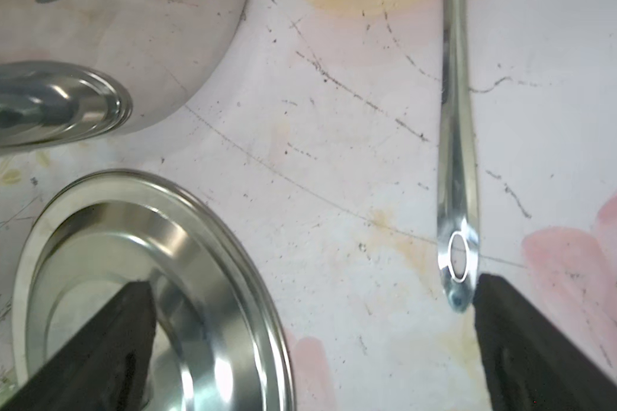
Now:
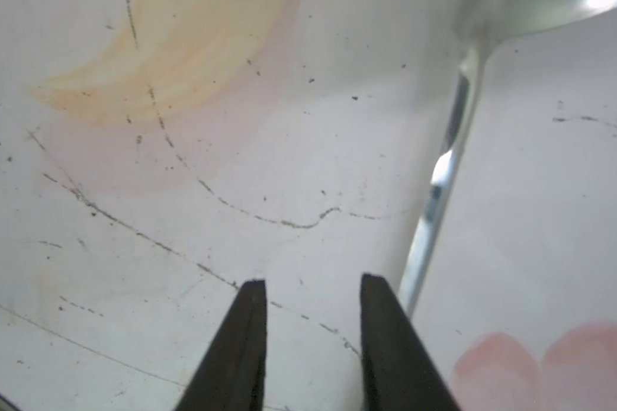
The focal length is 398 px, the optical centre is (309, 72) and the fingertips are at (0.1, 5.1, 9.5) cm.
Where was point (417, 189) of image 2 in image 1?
[571, 65]
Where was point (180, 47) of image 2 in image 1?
out of view
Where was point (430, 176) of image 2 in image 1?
[582, 56]
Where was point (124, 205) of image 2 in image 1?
[348, 73]
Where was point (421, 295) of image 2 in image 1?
[570, 150]
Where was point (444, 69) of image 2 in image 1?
out of view
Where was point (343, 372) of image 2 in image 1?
[505, 213]
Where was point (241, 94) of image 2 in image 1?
out of view
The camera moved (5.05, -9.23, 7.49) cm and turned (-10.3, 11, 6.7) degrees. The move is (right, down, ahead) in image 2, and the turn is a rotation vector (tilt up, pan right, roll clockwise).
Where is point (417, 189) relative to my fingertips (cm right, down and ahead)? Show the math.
Same point in image 1: (571, 65)
Lens distortion: small
With the camera's turn undone = (571, 65) rotated by (10.3, -11, -6.7) degrees = (471, -28)
Parallax in y = -28 − 189 = -217 px
Pixels from centre = -28 − 72 = -100 px
Depth = (focal length × move down − pixels from centre × move ahead) / parallax = (398 × (-9.23) − (-100) × 7.49) / (-217) = (-3673.54 − (-749)) / (-217) = -2924.54 / (-217) = 13.5 cm
Right of the camera ≈ 3.7 cm
Down from the camera ≈ 3.7 cm
From the fingertips = (right, down, depth) − fingertips = (3.7, 3.7, 13.5) − (0.1, 5.1, 9.5) = (3.6, -1.4, 4.0) cm
Between the fingers? no
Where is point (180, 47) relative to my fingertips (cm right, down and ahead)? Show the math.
Same point in image 1: out of view, so can't triangulate
Estimated depth ≈ 14.4 cm
Right of the camera = (x − centre x) × depth / focal length = (180 − 309) × 14.4 / 398 = -4.7 cm
Down from the camera = (y − centre y) × depth / focal length = (47 − 72) × 14.4 / 398 = -0.9 cm
From the fingertips = (right, down, depth) − fingertips = (-4.7, -0.9, 14.4) − (0.1, 5.1, 9.5) = (-4.8, -6.0, 4.9) cm
Between the fingers? no
